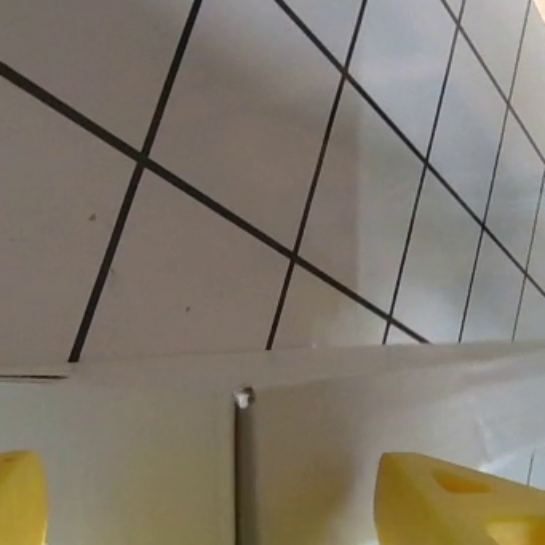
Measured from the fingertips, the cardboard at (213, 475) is 0.3 in away.
